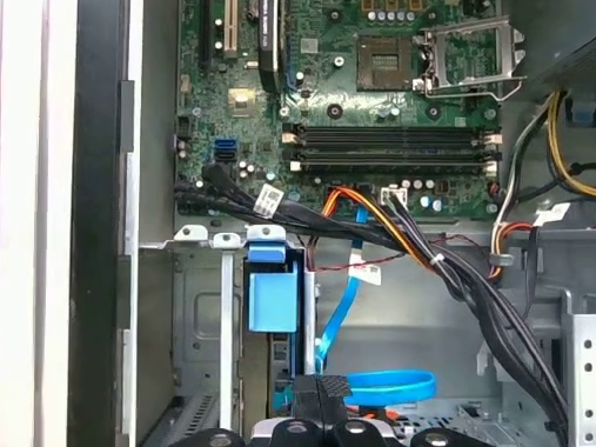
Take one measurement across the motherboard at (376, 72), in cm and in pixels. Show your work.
Real span ≈ 24.2 cm
Edges: (179, 68), (508, 76)
Span in pixels = sqrt((508 - 179)^2 + (76 - 68)^2) = 329 px
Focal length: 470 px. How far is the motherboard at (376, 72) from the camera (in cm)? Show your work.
Depth = focal length * real span / span in pixels = 470 * 24.2 / 329 = 34.6 cm
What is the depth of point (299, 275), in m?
0.222
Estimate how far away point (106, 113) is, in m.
0.197
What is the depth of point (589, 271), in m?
0.244
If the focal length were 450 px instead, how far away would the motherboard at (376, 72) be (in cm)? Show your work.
Depth = focal length * real span / span in pixels = 450 * 24.2 / 329 = 33.1 cm
